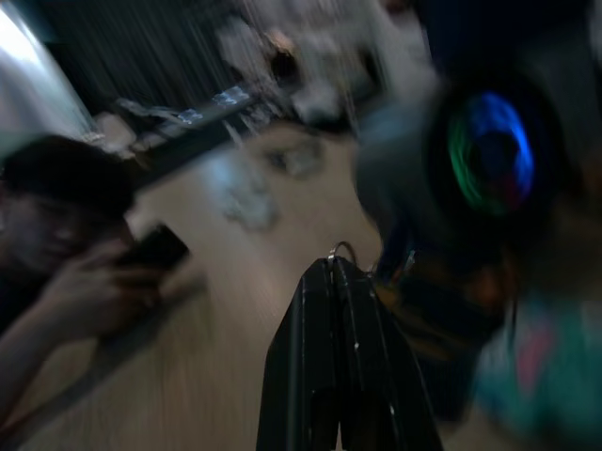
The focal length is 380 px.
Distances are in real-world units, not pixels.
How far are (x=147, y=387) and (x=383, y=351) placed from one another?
365mm

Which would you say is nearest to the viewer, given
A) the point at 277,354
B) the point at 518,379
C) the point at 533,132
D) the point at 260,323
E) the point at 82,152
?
the point at 277,354

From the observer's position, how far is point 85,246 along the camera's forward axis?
58.7cm

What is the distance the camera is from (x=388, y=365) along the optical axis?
6.8 cm

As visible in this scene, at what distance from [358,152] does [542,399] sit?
0.20 m

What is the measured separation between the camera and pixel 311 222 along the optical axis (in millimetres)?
500

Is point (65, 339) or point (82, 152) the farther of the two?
point (82, 152)

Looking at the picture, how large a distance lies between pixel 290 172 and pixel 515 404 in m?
0.52

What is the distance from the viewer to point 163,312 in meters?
0.47

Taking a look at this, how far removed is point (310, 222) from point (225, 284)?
0.13m

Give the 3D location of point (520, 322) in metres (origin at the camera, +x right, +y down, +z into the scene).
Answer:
(0.126, 0.058, 0.224)

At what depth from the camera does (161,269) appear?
46.3 cm

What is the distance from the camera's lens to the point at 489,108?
0.26 m

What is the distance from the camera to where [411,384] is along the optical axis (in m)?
0.07

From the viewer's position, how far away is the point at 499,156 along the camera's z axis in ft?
0.88

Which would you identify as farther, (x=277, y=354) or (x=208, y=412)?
(x=208, y=412)

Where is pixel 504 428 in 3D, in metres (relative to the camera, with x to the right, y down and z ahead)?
(0.112, 0.115, 0.215)
